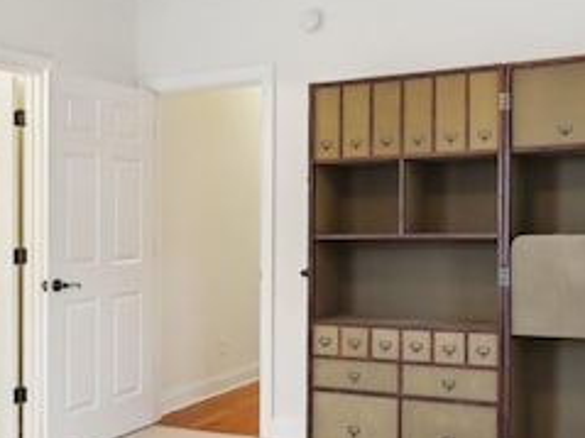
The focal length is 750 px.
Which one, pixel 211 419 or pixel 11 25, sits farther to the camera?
pixel 211 419

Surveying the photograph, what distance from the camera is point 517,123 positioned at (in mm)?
3195

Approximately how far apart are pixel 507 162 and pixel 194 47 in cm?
226

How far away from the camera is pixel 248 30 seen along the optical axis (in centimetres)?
449

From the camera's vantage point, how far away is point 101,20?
15.2 ft

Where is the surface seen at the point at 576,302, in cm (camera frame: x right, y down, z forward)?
(120, 35, 303)

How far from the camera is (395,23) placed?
13.1 ft

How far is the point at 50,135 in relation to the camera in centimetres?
410

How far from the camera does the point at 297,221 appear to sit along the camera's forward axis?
4.29 m

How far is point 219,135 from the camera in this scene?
18.3 ft

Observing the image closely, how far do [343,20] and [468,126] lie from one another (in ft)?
3.87

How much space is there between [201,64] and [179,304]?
1620 millimetres

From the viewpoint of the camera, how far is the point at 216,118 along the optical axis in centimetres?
555

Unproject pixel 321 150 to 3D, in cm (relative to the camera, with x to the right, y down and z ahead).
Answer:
(16, -34, 373)

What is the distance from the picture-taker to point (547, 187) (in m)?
3.40

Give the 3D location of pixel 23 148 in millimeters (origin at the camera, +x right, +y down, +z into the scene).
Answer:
(-1427, -381, 4244)

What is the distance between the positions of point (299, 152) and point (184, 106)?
1265 mm

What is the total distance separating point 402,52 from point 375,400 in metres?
1.81

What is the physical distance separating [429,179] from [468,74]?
0.61 m
